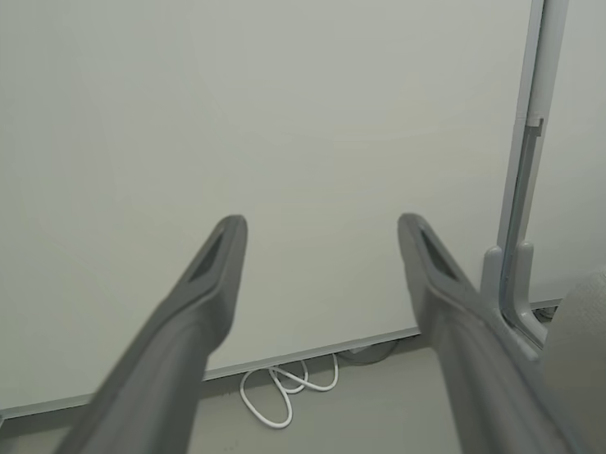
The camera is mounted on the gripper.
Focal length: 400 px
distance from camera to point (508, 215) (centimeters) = 78.8
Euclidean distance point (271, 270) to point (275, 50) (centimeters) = 36.3
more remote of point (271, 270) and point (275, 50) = point (271, 270)
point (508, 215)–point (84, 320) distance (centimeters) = 79.6
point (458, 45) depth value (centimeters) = 62.9
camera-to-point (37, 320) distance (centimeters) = 65.8
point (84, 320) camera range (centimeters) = 67.4
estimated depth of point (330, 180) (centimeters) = 67.4
